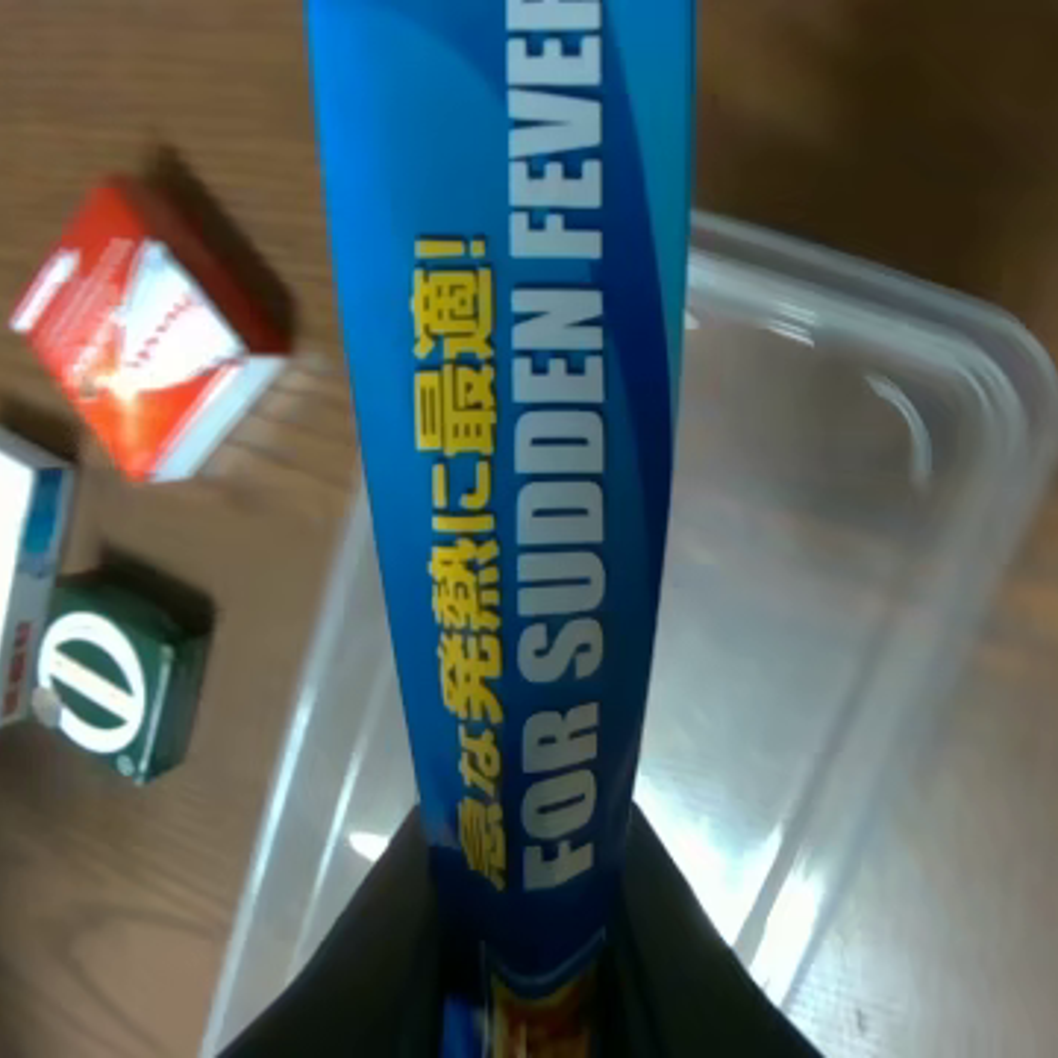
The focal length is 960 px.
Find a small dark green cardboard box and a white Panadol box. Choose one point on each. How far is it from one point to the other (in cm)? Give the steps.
Small dark green cardboard box: pixel (116, 656), depth ≈ 36.2 cm
White Panadol box: pixel (7, 483), depth ≈ 37.2 cm
Difference in the image plane ≈ 8.2 cm
Depth difference = 37.2 - 36.2 = 1.0 cm
Straight-line distance = √(difference in the image plane² + depth difference²) = √(8.2² + 1.0²) = 8.3 cm
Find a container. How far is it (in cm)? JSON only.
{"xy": [874, 407], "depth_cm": 27.1}
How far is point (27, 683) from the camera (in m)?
0.409
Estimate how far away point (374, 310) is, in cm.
6.0
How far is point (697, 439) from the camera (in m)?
0.292
